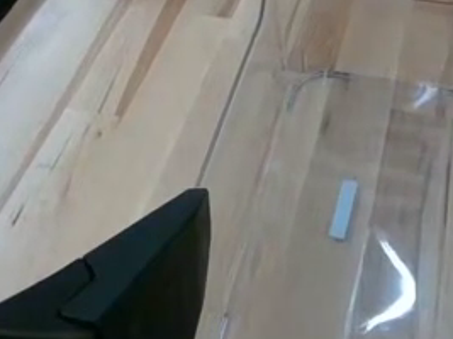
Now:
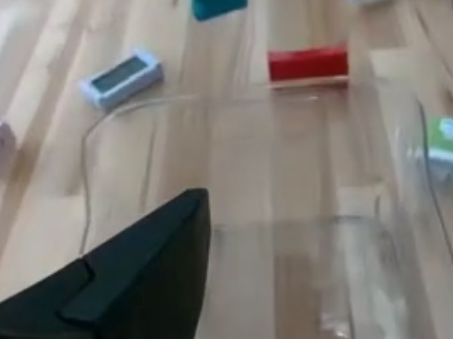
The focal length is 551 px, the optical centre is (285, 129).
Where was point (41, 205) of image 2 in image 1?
[196, 19]
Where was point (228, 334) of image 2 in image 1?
[339, 157]
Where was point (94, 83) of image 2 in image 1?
out of view
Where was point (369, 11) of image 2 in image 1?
out of view
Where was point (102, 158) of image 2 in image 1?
out of view
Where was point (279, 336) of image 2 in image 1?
[382, 170]
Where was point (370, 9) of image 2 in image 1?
out of view
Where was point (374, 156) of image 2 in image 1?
out of view
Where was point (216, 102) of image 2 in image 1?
out of view
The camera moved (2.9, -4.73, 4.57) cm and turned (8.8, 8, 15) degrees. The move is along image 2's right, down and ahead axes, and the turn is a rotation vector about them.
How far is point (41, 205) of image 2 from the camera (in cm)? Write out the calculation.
Same point in image 1: (196, 19)
Lens distortion: small
Corrected for the turn = (196, 19) rotated by (-8.8, -8, -15) degrees = (102, 139)
Parallax in y = 139 - 205 = -66 px
Pixels from centre = 139 - 129 = 10 px
Depth = (focal length * move down - pixels from centre * move ahead) / parallax = (551 * (-4.73) - 10 * 4.57) / (-66) = (-2606.23 - 45.7) / (-66) = -2651.93 / (-66) = 40.2 cm
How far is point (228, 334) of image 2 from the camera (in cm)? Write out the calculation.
Same point in image 1: (339, 157)
Lens distortion: small
Corrected for the turn = (339, 157) rotated by (-8.8, -8, -15) degrees = (280, 237)
Parallax in y = 237 - 334 = -97 px
Pixels from centre = 237 - 129 = 108 px
Depth = (focal length * move down - pixels from centre * move ahead) / parallax = (551 * (-4.73) - 108 * 4.57) / (-97) = (-2606.23 - 493.56) / (-97) = -3099.79 / (-97) = 32.0 cm
